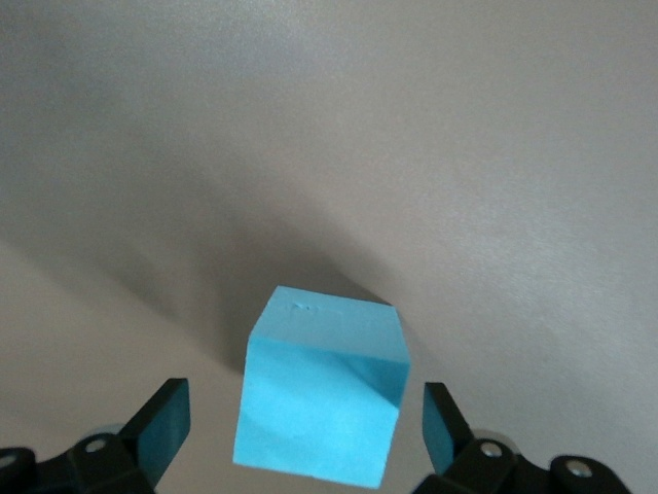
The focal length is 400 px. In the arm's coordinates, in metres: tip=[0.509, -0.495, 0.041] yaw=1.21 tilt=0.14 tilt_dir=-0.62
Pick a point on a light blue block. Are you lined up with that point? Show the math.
Light blue block: pixel (320, 401)
Going straight down, the gripper lands at: (307, 402)
Offset right in the picture ≈ 0.006 m
Offset up in the picture ≈ 0.009 m
Picture right, in the arm's axes = (cos(yaw), sin(yaw)) = (cos(1.21), sin(1.21)) = (0.353, 0.936)
Picture up, in the arm's axes = (-sin(yaw), cos(yaw)) = (-0.936, 0.353)
Move = offset right × picture right + offset up × picture up = 0.006 × (0.353, 0.936) + 0.009 × (-0.936, 0.353) = (-0.006, 0.009) m
Goal = tip + move = (0.509, -0.495) + (-0.006, 0.009) = (0.503, -0.486) m
Distance to move = √((-0.006)² + 0.009²) = 0.011 m
Lined up (within 0.02 m)? 0.011 < 0.02, so yes
